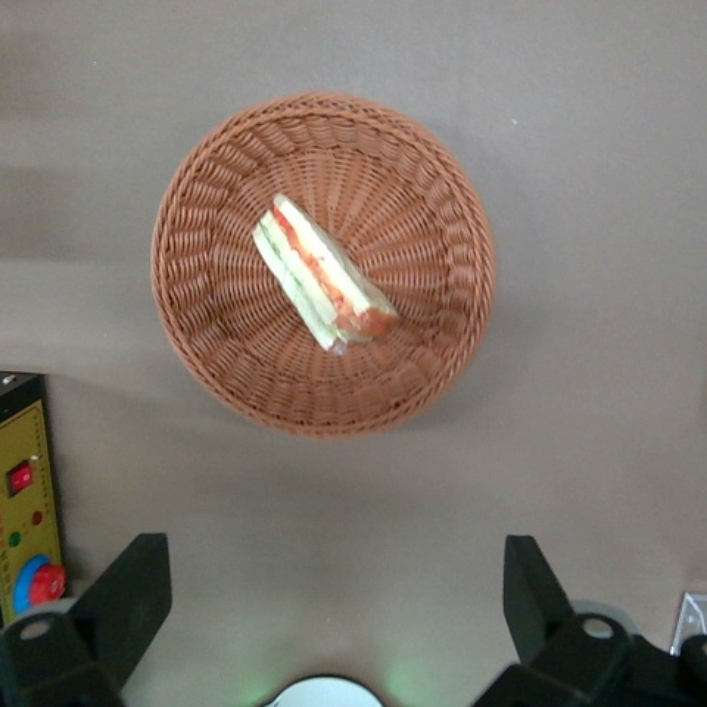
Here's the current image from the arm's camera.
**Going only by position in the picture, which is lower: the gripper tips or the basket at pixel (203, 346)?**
The gripper tips

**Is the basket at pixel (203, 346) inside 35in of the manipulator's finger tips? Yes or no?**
Yes

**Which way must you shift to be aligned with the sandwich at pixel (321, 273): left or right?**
Left

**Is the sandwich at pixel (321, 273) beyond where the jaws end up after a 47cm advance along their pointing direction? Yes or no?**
No

